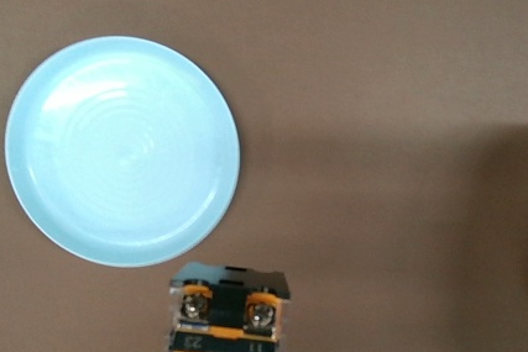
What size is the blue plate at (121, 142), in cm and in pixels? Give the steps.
True size ≈ 18.7 cm
Opposite edges: (5, 151), (239, 151)
Apparent size = 239 − 5 = 234 px
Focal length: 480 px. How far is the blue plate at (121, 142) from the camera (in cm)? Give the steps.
Distance = focal length × true size / apparent size = 480 × 18.7 / 234 = 38.4 cm
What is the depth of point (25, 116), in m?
0.379
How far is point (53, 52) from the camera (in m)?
0.381
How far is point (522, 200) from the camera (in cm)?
46.4
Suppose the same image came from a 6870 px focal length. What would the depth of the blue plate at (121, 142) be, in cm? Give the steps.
Distance = focal length × true size / apparent size = 6870 × 18.7 / 234 = 549.0 cm
